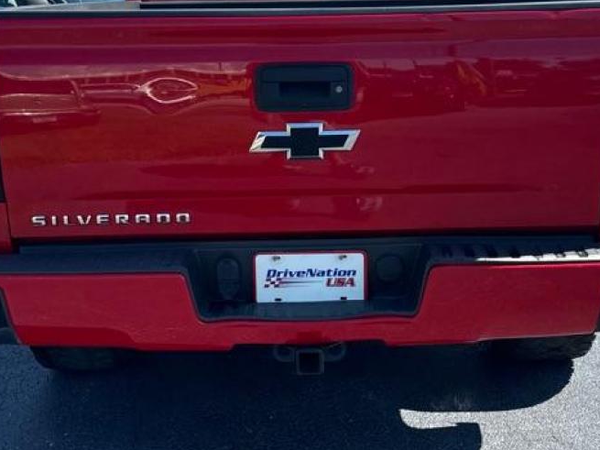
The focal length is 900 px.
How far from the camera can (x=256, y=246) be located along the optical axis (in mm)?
2803

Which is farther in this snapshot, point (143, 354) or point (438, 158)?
point (143, 354)

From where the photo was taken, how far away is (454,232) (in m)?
2.81

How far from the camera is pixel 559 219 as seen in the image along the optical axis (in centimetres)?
279

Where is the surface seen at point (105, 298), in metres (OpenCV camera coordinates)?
(-0.58, 0.21, 2.76)

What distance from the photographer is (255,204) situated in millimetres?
2751

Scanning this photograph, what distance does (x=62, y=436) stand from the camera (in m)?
3.52

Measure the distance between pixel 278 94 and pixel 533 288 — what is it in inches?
37.9

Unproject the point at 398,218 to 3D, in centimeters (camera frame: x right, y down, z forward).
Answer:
(30, -2, 277)

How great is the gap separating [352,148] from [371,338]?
0.60m

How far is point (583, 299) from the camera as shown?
109 inches

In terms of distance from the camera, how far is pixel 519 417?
3.55 m

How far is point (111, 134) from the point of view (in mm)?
2688

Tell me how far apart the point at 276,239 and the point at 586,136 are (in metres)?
0.99

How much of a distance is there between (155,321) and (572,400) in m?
1.79

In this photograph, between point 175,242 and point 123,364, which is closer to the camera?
point 175,242

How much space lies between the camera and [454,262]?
2696 mm

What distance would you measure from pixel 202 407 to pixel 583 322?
1.61 metres

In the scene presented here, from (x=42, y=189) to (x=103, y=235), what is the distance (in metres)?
0.23

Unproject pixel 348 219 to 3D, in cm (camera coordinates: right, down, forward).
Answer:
(15, -2, 276)

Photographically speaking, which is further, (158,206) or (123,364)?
(123,364)
